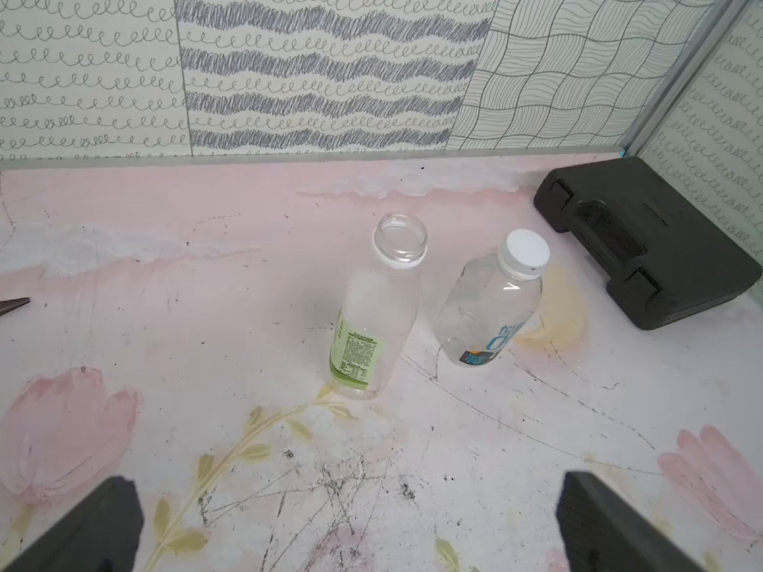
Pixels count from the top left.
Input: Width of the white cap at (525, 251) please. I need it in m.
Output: roughly 0.040 m
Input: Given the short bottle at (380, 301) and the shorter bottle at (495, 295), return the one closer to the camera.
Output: the short bottle
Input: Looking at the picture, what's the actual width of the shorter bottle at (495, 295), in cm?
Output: roughly 7.1 cm
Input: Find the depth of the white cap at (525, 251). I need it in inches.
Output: roughly 14.9 in
